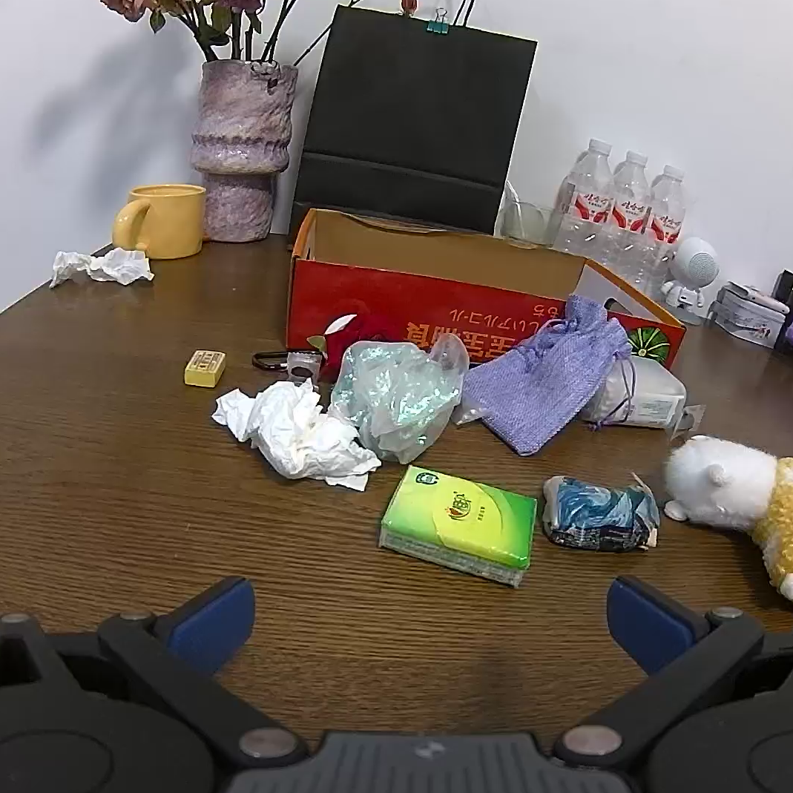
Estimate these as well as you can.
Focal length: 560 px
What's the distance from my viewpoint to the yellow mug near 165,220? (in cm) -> 53.1 centimeters.
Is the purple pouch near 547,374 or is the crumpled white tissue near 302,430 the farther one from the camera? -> The purple pouch.
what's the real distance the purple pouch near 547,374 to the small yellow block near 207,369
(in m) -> 0.229 meters.
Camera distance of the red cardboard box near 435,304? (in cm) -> 39.7 centimeters.
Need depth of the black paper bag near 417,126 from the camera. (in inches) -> 23.5 inches.
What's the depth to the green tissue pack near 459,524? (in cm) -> 24.2 centimeters.
